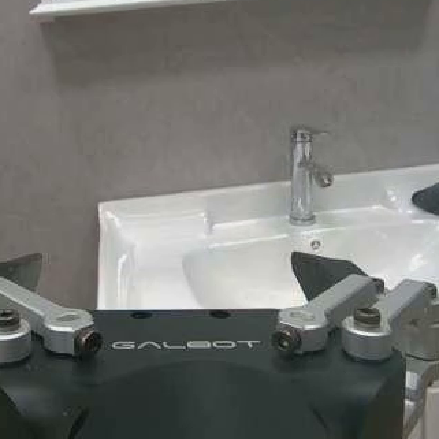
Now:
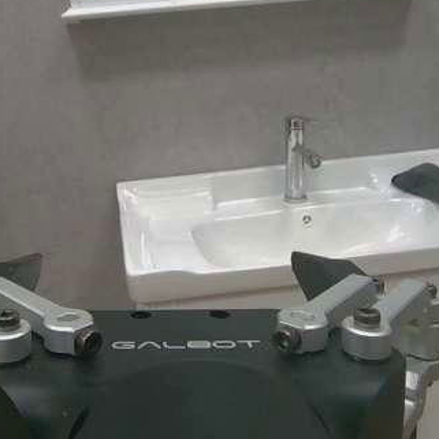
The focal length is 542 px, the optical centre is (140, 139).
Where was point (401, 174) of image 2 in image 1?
[422, 191]
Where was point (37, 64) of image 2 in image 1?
[6, 68]
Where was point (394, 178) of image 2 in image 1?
[415, 196]
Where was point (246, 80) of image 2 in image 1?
[245, 84]
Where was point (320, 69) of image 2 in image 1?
[329, 71]
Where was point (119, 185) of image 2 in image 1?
[101, 205]
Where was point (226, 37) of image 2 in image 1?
[222, 36]
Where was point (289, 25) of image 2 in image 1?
[293, 22]
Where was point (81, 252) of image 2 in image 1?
[58, 280]
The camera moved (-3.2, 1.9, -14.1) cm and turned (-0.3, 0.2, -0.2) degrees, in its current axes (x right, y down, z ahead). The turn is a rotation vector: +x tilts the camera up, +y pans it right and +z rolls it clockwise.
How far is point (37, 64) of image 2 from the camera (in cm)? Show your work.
In image 1: (6, 68)
Lens distortion: small
With the camera's turn undone = (6, 68) rotated by (0.3, -0.2, 0.2) degrees = (4, 65)
Disparity in x = 4 - 37 = -33 px
Pixels from centre = 4 - 140 = -136 px
Depth = (focal length · move right - pixels from centre · move ahead) / disparity = (542 · (-3.2) - (-136) · (-14.1)) / (-33) = (-1734.4 - 1917.6) / (-33) = -3652 / (-33) = 110.7 cm
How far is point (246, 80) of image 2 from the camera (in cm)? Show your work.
In image 1: (245, 84)
Lens distortion: small
With the camera's turn undone = (245, 84) rotated by (0.3, -0.2, 0.2) degrees = (243, 82)
Disparity in x = 243 - 246 = -3 px, too small to triangulate
Depth by eye ≈ 115.8 cm
